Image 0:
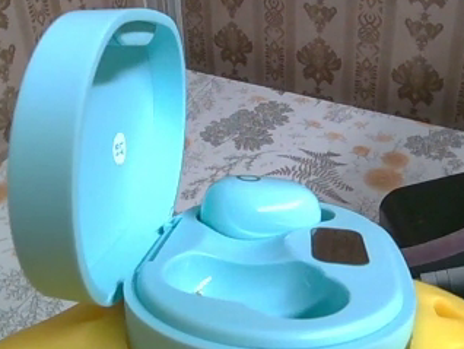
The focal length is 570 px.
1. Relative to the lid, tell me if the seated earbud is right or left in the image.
right
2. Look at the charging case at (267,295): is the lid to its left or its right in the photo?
left
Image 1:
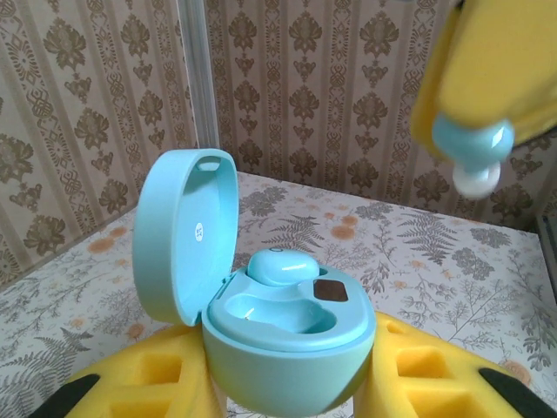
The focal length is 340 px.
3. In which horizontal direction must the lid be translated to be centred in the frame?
right
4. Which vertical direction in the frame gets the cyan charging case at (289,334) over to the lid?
up
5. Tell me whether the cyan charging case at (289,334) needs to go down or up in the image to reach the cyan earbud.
up
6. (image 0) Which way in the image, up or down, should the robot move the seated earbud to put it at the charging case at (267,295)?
down
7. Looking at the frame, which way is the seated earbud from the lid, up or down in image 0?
down
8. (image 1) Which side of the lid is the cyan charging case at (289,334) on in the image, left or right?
right
